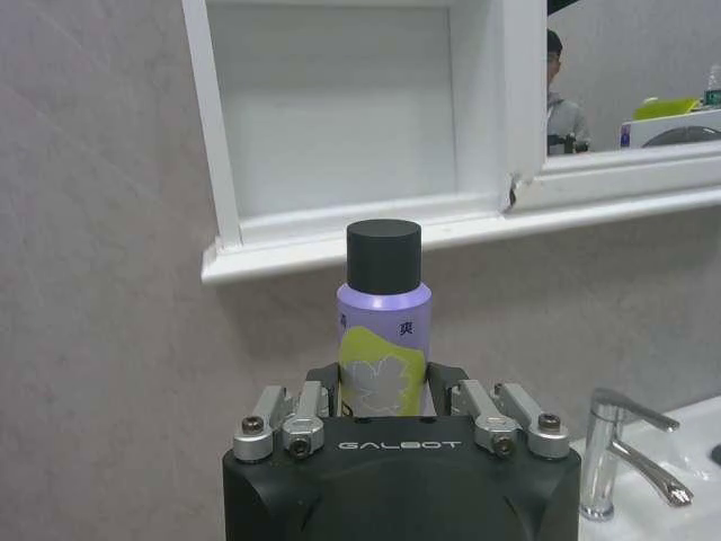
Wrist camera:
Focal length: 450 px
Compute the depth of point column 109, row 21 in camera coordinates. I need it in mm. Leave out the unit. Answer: 386
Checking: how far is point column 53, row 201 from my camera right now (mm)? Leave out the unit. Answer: 402
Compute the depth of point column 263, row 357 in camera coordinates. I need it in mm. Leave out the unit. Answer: 487
